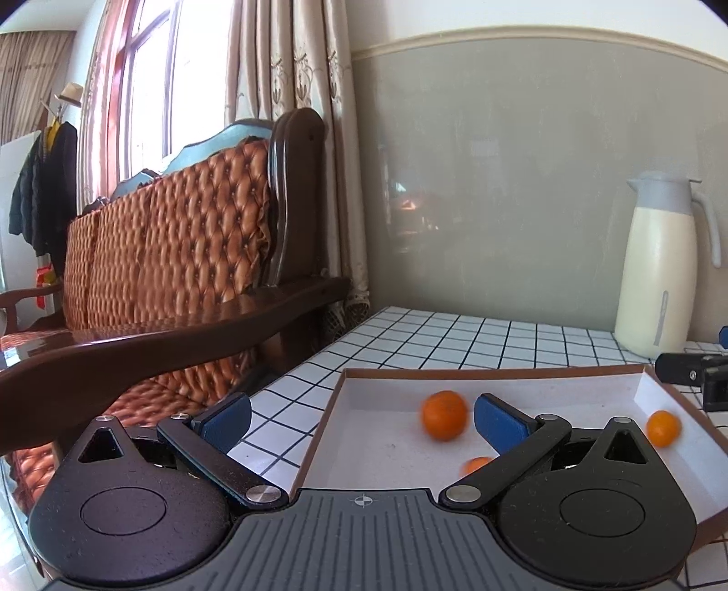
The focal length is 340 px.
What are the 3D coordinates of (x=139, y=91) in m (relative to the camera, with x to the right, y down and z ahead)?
(-1.206, -1.197, 1.234)

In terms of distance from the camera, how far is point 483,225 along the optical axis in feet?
1.935

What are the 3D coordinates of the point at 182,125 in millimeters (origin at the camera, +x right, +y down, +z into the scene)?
(-722, -754, 1065)

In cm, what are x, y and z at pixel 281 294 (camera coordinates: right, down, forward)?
(-12.7, -3.0, 51.4)

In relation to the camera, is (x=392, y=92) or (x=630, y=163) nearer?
(x=630, y=163)

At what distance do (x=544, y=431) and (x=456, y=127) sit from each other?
2.042 ft

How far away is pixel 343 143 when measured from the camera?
61.3 centimetres

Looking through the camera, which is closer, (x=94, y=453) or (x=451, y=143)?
(x=94, y=453)

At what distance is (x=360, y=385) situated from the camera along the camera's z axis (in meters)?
0.321

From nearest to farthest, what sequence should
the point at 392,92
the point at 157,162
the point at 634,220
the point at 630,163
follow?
the point at 634,220 < the point at 630,163 < the point at 392,92 < the point at 157,162

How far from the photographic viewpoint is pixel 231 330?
1.340 ft

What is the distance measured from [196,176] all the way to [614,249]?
862 millimetres

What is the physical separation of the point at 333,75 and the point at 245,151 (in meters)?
0.243

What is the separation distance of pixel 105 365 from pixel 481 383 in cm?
36.2

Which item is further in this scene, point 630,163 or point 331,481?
point 630,163

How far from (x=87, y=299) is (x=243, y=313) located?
1.124 metres

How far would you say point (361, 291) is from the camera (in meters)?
0.703

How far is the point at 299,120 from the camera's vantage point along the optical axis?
55.2 cm

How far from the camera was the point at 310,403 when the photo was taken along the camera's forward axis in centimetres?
35.5

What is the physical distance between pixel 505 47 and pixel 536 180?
276mm

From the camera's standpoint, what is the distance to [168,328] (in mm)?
334

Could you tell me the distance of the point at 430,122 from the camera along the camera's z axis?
0.575 meters

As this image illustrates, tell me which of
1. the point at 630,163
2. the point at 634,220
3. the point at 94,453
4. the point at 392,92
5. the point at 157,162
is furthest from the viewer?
the point at 157,162
